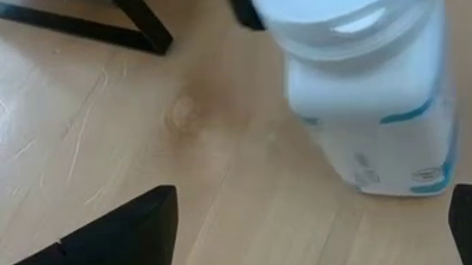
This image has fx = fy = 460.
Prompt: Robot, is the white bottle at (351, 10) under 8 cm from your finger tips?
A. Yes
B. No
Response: A.

